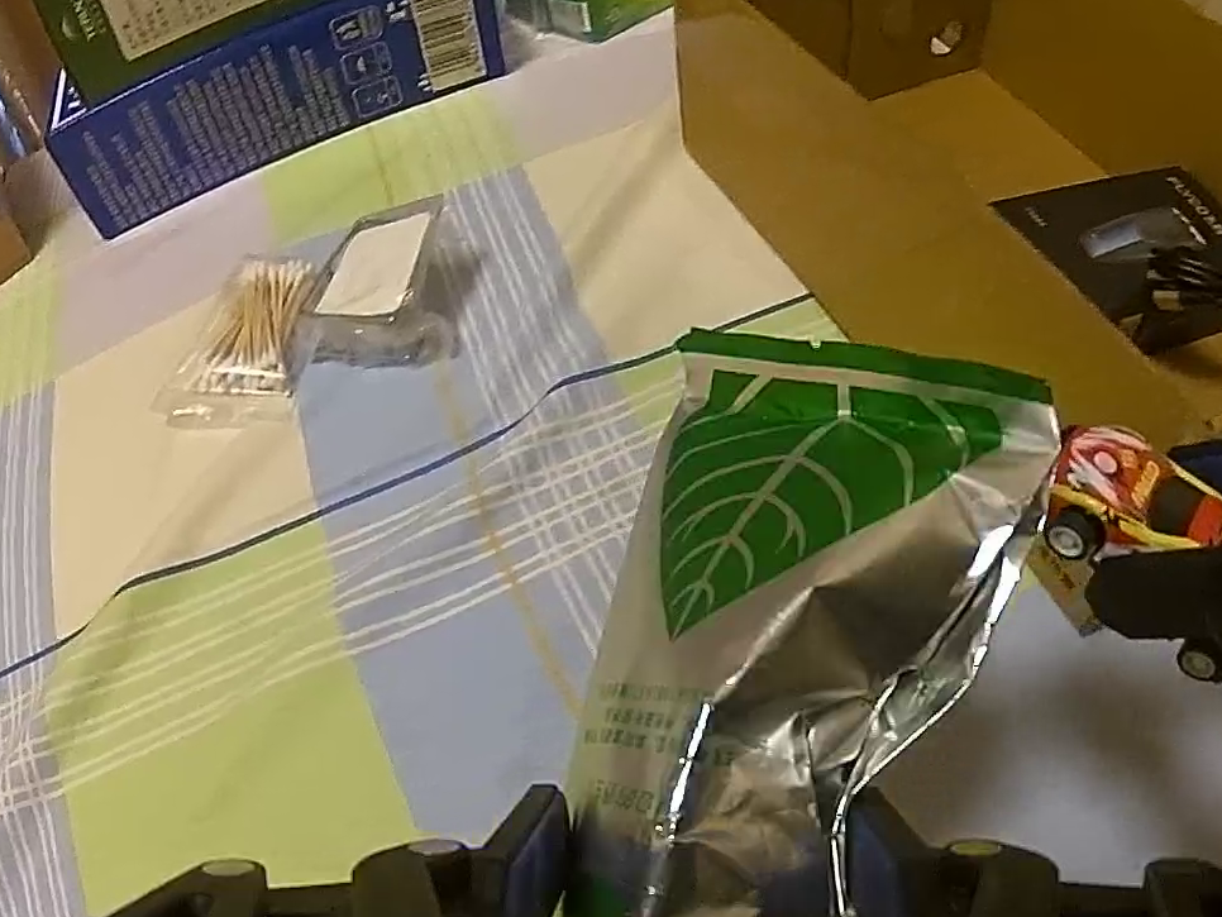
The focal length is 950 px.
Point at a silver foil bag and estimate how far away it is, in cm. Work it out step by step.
Position in the image: (836, 523)
Opposite edges: (595, 667), (901, 749)
Size in pixels = sqrt((901 - 595)**2 + (749 - 667)**2) = 317 px
Actual size ~ 5.1 cm
Depth = focal length * actual size / size in pixels = 950 * 5.1 / 317 = 15.3 cm
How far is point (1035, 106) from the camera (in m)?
0.50
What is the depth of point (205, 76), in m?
0.43
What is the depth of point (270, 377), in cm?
40.6
